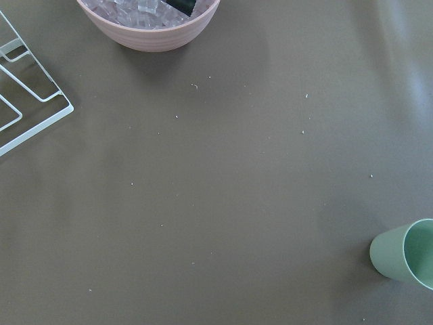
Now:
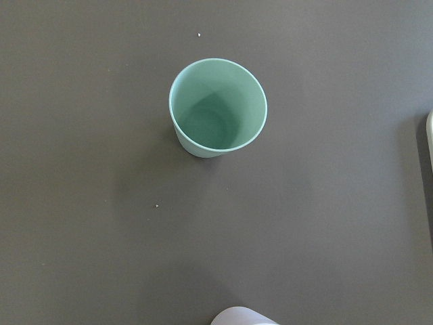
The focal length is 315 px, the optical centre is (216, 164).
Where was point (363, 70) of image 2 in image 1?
out of view
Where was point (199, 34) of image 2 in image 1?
[371, 176]
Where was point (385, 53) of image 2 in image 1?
out of view
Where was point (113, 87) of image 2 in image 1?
[318, 223]
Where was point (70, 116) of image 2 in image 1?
[291, 249]
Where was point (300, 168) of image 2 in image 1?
out of view
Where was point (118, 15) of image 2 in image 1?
[313, 166]
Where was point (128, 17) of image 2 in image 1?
[320, 166]
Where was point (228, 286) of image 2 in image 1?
out of view
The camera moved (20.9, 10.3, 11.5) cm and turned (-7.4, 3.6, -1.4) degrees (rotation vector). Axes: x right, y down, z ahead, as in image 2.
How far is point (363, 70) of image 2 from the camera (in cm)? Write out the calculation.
Same point in image 1: out of view, so can't triangulate
Depth ≈ 36.7 cm
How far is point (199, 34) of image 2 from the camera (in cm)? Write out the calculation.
Same point in image 1: (371, 176)
Lens distortion: small
Without the rotation = (371, 176) rotated by (7.4, -3.6, 1.4) degrees = (348, 139)
Shift in x = 348 − 199 = 149 px
Pixels from centre = 348 − 216 = 132 px
Depth = (focal length × move right − pixels from centre × move ahead) / shift = (315 × 20.9 − 132 × 11.5) / 149 = (6583.5 − 1518) / 149 = 5065.5 / 149 = 34.0 cm
